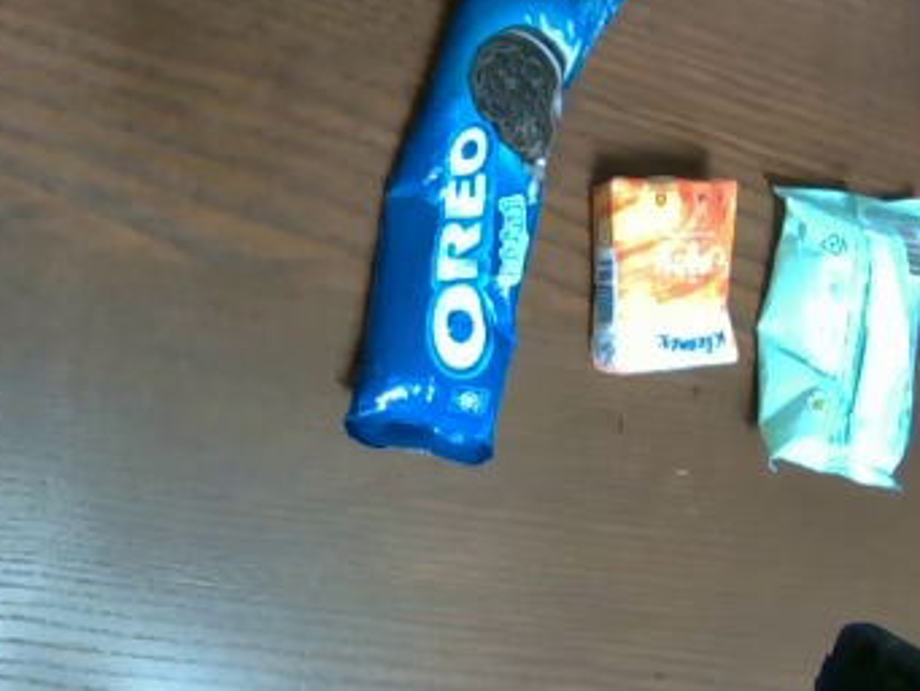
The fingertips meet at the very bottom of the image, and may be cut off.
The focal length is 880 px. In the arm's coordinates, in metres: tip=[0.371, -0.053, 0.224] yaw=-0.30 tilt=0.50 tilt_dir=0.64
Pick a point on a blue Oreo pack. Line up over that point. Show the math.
Blue Oreo pack: pixel (538, 6)
Spot straight below the gripper: (195, 417)
Error right in the image: about 0.115 m
Error up in the image: about 0.146 m
Image right, in the arm's axes = (cos(yaw), sin(yaw)) = (cos(-0.30), sin(-0.30)) = (0.955, -0.296)
Image up, in the arm's axes = (-sin(yaw), cos(yaw)) = (0.296, 0.955)
Move = error right * image right + error up * image up = 0.115 * (0.955, -0.296) + 0.146 * (0.296, 0.955) = (0.153, 0.105) m
New position = tip + move = (0.371, -0.053) + (0.153, 0.105) = (0.524, 0.052) m
Length of the move = sqrt(0.153^2 + 0.105^2) = 0.186 m
Lined up before the move (within 0.02 m)? 0.186 >= 0.02, so no
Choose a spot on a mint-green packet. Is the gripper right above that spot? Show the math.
Mint-green packet: pixel (837, 327)
Spot straight below the gripper: (195, 417)
Error right in the image: about 0.256 m
Error up in the image: about 0.034 m
Image right, in the arm's axes = (cos(yaw), sin(yaw)) = (cos(-0.30), sin(-0.30)) = (0.955, -0.296)
Image up, in the arm's axes = (-sin(yaw), cos(yaw)) = (0.296, 0.955)
Move = error right * image right + error up * image up = 0.256 * (0.955, -0.296) + 0.034 * (0.296, 0.955) = (0.255, -0.043) m
New position = tip + move = (0.371, -0.053) + (0.255, -0.043) = (0.626, -0.096) m
Length of the move = sqrt(0.255^2 + (-0.043)^2) = 0.259 m
Lined up (within 0.02 m)? 0.259 >= 0.02, so no
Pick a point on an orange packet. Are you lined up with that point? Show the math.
Orange packet: pixel (665, 219)
Spot straight below the gripper: (195, 417)
Error right in the image: about 0.171 m
Error up in the image: about 0.075 m
Image right, in the arm's axes = (cos(yaw), sin(yaw)) = (cos(-0.30), sin(-0.30)) = (0.955, -0.296)
Image up, in the arm's axes = (-sin(yaw), cos(yaw)) = (0.296, 0.955)
Move = error right * image right + error up * image up = 0.171 * (0.955, -0.296) + 0.075 * (0.296, 0.955) = (0.186, 0.021) m
New position = tip + move = (0.371, -0.053) + (0.186, 0.021) = (0.557, -0.032) m
Length of the move = sqrt(0.186^2 + 0.021^2) = 0.187 m
Lined up (within 0.02 m)? 0.187 >= 0.02, so no
